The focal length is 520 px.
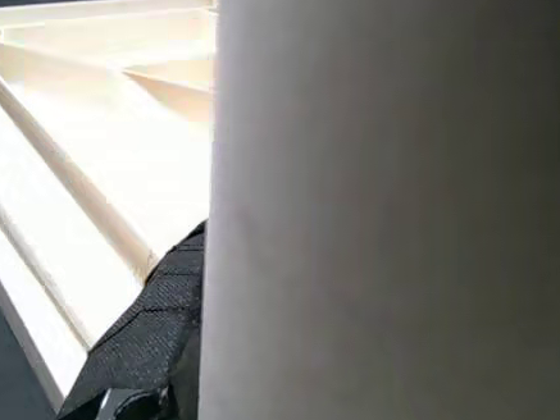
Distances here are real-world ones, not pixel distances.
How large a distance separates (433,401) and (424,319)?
1.1cm

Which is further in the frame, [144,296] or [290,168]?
[144,296]

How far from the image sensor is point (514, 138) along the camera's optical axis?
0.135 feet

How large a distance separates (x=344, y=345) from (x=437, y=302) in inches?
0.43

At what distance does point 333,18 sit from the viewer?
0.138 feet

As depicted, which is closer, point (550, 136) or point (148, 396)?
point (550, 136)

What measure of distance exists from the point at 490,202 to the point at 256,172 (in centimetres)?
2.2

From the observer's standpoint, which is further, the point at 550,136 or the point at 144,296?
the point at 144,296

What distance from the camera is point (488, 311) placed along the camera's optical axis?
49 millimetres

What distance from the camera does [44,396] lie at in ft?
0.680

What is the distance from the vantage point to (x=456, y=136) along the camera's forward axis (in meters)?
0.042

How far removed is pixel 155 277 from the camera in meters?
0.077

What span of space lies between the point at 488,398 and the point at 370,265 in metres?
0.020

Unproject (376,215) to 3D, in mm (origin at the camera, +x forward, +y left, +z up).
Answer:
(47, -9, 0)

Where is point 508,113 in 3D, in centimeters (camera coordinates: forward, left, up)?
(4.0, -1.9, 0.8)

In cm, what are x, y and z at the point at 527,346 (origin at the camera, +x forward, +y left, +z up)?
(5.0, -2.4, -1.3)

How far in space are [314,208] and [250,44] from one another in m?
0.017

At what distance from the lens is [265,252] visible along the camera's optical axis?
54 millimetres

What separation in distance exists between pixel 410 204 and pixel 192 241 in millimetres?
47

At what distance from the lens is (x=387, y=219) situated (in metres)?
0.047

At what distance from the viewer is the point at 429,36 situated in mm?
40
